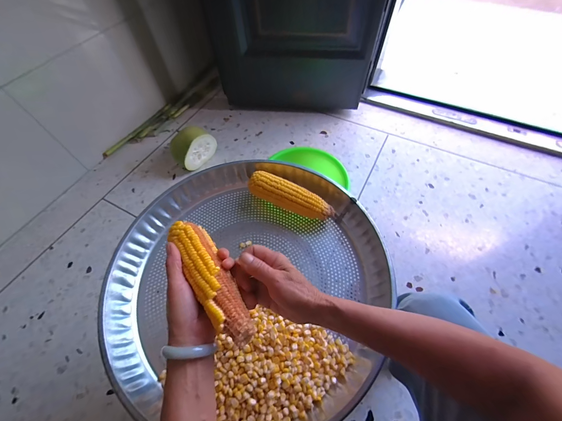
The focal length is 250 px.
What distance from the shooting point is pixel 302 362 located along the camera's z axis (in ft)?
1.291

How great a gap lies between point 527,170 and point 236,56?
4.481 feet

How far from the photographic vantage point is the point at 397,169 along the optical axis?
1.071 m

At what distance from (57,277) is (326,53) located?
1356mm

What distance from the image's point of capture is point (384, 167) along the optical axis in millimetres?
1079

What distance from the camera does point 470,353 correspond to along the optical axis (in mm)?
261

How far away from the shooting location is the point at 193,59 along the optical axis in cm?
128.5

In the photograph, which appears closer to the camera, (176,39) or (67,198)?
(67,198)

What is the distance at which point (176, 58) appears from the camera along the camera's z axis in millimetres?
1256

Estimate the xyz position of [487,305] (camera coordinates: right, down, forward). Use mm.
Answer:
(640, 295, 765)

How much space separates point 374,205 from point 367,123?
0.533 meters

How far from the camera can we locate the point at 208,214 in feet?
1.867

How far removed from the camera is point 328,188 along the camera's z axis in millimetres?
546

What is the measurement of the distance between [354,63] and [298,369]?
118.4 cm

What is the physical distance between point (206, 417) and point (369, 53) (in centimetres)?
129.6

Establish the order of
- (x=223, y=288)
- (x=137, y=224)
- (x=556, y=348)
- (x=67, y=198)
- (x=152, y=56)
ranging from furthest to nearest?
(x=152, y=56), (x=67, y=198), (x=556, y=348), (x=137, y=224), (x=223, y=288)

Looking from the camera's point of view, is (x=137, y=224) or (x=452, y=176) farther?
(x=452, y=176)

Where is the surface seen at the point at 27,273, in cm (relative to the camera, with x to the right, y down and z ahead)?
(-90.0, 22.5, 87.6)

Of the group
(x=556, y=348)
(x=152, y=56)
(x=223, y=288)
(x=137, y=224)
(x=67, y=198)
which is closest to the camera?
(x=223, y=288)

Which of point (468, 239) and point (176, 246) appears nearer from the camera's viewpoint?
point (176, 246)

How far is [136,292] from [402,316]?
458 mm

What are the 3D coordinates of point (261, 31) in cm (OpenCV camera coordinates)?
(-7.9, -72.4, 99.9)

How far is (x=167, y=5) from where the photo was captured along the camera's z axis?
1.089m
